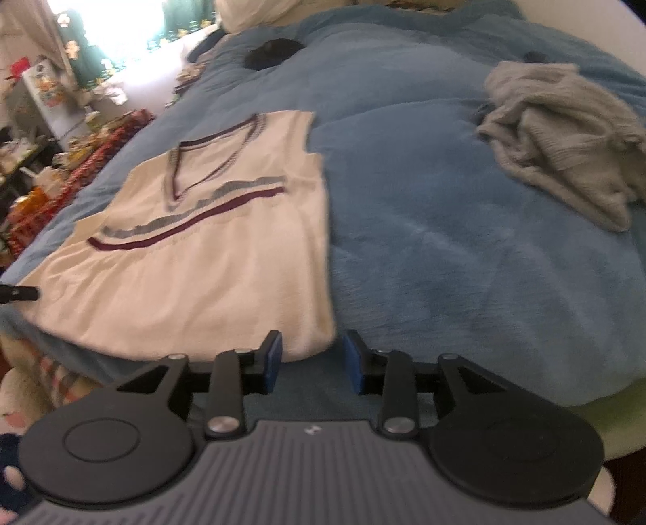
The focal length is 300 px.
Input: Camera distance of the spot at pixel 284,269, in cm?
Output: Roughly 20.0 centimeters from the viewpoint.
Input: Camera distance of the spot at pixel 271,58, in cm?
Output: Roughly 106.6 centimeters from the viewpoint.
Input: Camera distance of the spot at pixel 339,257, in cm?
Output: Roughly 20.2 centimeters from the viewpoint.
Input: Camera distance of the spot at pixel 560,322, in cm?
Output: Roughly 13.3 centimeters from the viewpoint.
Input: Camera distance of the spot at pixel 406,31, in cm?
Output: Roughly 98.9 centimeters from the viewpoint.
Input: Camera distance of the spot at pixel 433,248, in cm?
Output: Roughly 18.2 centimeters from the viewpoint.
